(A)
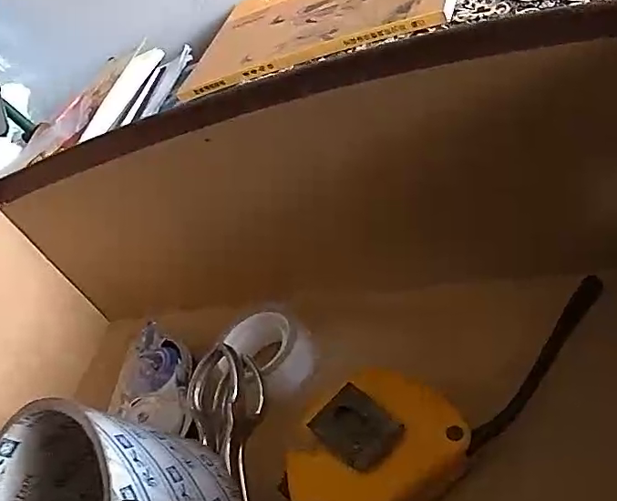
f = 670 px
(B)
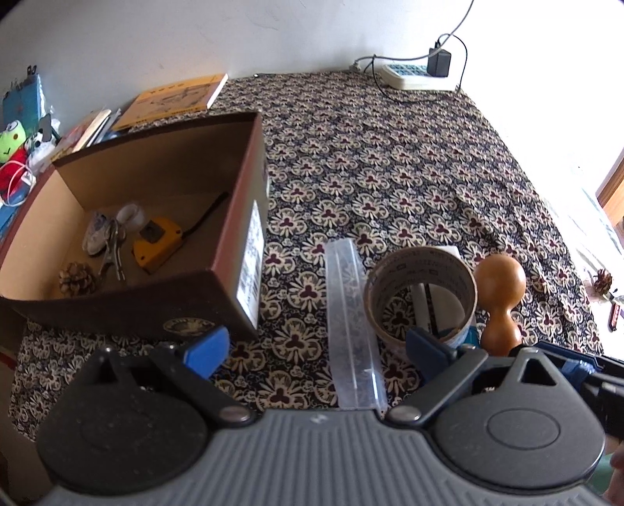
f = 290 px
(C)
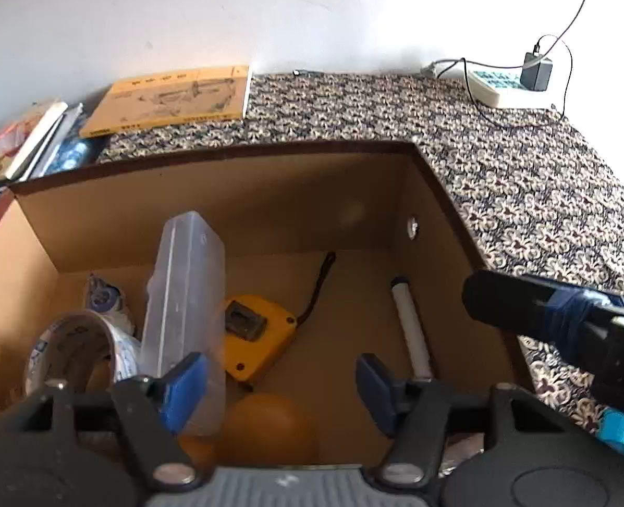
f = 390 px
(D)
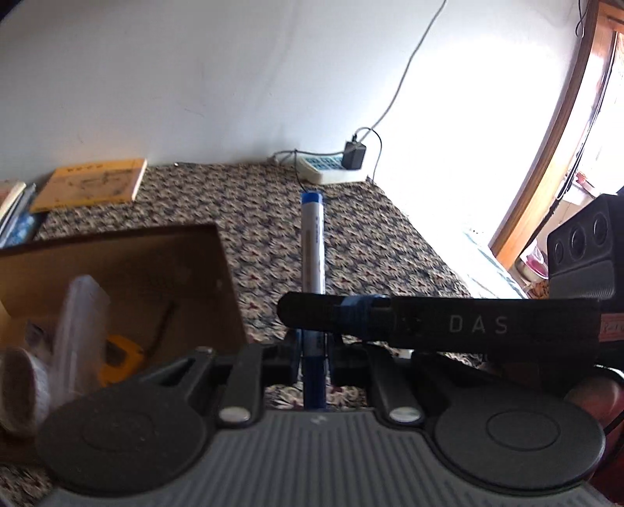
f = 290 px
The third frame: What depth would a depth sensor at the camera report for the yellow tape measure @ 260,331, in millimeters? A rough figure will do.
256
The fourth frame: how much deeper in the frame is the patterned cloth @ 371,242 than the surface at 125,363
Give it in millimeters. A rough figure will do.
299
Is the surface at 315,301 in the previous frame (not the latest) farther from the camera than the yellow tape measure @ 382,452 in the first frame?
Yes.
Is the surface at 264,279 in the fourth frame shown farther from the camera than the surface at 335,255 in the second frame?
Yes.
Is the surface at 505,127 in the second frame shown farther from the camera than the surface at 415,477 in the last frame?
Yes.
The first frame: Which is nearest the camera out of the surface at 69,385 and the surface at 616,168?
surface at 616,168
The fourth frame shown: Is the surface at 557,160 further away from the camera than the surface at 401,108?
Yes.
